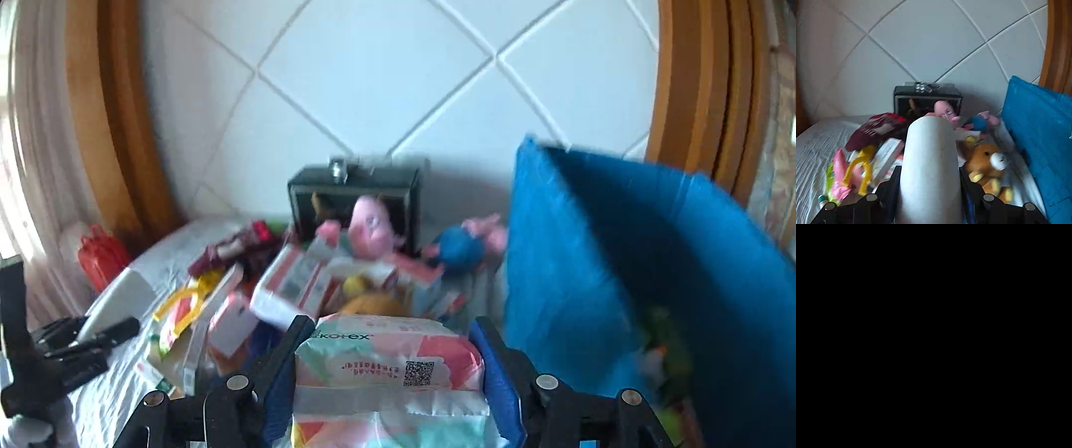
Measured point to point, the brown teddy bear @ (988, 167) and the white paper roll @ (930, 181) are 267mm apart.
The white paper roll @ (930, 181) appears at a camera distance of 78mm.
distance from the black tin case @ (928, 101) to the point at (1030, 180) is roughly 469mm
